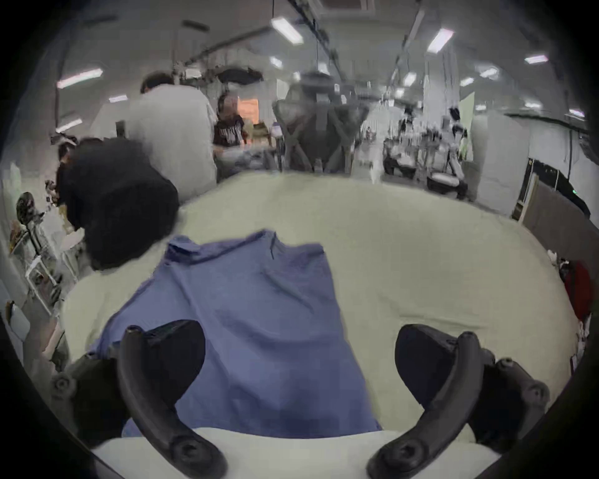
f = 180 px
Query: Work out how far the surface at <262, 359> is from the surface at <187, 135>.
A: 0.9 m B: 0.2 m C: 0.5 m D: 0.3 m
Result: A
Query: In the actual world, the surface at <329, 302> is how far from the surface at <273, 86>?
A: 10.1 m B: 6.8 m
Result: B
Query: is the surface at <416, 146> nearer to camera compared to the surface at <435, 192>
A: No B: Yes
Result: A
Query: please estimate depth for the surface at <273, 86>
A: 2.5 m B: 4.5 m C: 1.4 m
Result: B
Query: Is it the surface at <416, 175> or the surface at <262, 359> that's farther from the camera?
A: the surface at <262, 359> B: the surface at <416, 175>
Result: B
